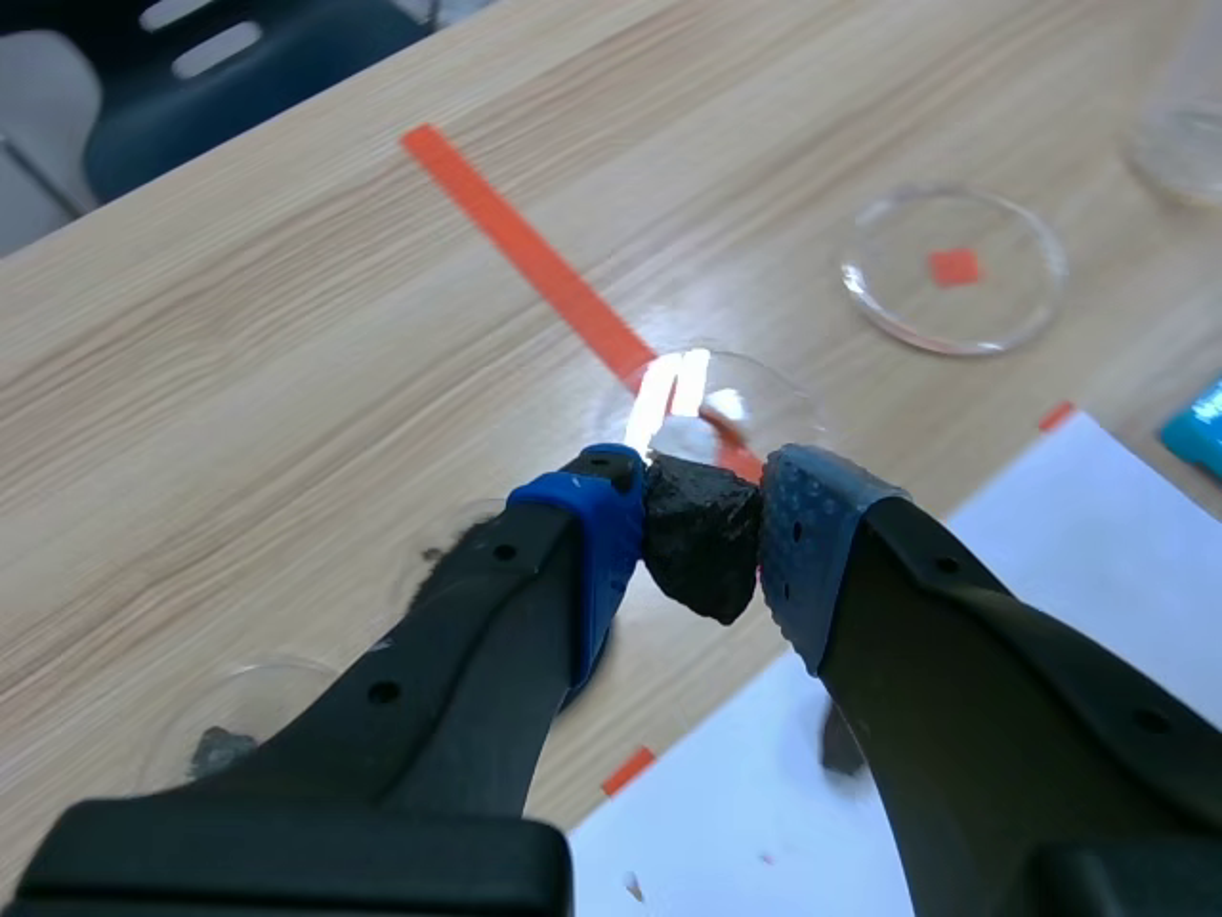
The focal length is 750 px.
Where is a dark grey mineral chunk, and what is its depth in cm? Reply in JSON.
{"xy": [701, 511], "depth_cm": 13.7}
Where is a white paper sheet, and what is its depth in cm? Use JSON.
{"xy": [736, 826], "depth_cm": 24.2}
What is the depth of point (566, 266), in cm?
35.1
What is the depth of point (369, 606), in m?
0.283
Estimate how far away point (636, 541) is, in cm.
13.9
